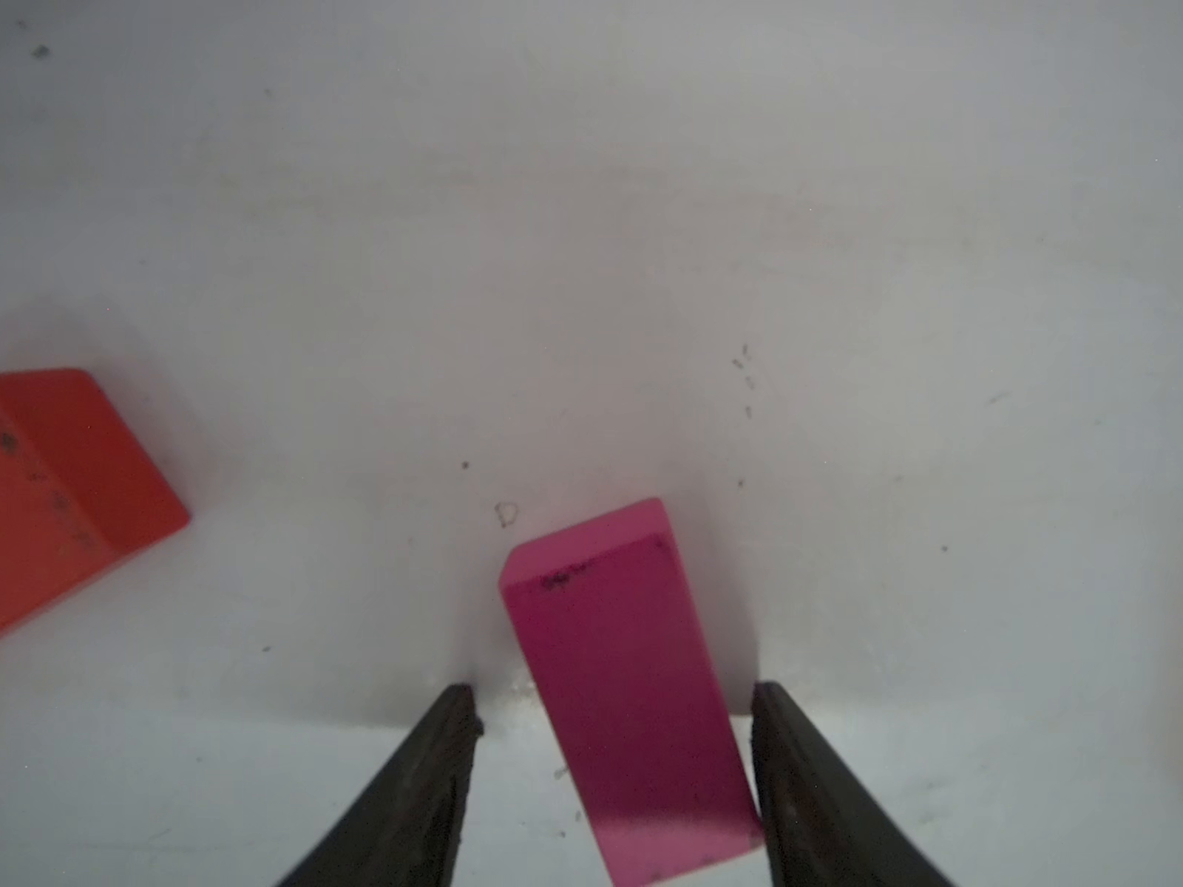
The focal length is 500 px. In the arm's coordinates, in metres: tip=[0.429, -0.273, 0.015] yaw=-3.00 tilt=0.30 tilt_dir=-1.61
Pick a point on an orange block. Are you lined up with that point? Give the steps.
Orange block: at (42, 497)
Where the gripper would land: (616, 713)
Offset right in the image ≈ -0.083 m
Offset up in the image ≈ 0.045 m
Image right, in the arm's axes = (cos(yaw), sin(yaw)) = (cos(-3.00), sin(-3.00)) = (-0.990, -0.141)
Image up, in the arm's axes = (-sin(yaw), cos(yaw)) = (0.141, -0.990)
Move = offset right × image right + offset up × image up = -0.083 × (-0.990, -0.141) + 0.045 × (0.141, -0.990) = (0.089, -0.033) m
New position = tip + move = (0.429, -0.273) + (0.089, -0.033) = (0.518, -0.306) m
Length of the move = √(0.089² + (-0.033)²) = 0.095 m
Lined up (within 0.02 m)? 0.095 ≥ 0.02, so no
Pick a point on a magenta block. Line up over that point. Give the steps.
Magenta block: at (594, 589)
Where the gripper would land: (616, 713)
Offset right in the image ≈ -0.004 m
Offset up in the image ≈ 0.030 m
Image right, in the arm's axes = (cos(yaw), sin(yaw)) = (cos(-3.00), sin(-3.00)) = (-0.990, -0.141)
Image up, in the arm's axes = (-sin(yaw), cos(yaw)) = (0.141, -0.990)
Move = offset right × image right + offset up × image up = -0.004 × (-0.990, -0.141) + 0.030 × (0.141, -0.990) = (0.008, -0.029) m
New position = tip + move = (0.429, -0.273) + (0.008, -0.029) = (0.437, -0.302) m
Length of the move = √(0.008² + (-0.029)²) = 0.030 m
Lined up already (within 0.02 m)? 0.030 ≥ 0.02, so no
